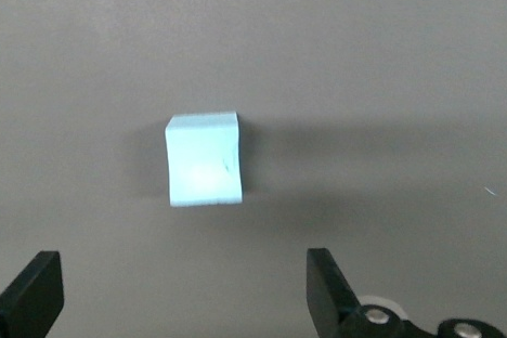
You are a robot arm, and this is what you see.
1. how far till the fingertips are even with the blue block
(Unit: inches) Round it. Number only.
6
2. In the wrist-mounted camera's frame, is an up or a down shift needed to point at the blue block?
up
